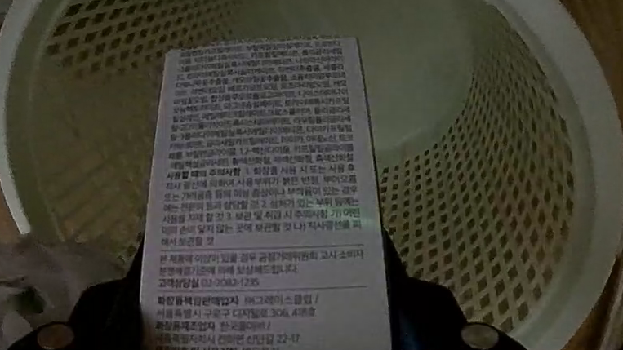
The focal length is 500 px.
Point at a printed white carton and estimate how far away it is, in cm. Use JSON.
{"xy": [263, 232], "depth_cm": 9.1}
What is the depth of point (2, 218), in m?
0.613
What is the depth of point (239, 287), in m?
0.086
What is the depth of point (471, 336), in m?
0.075
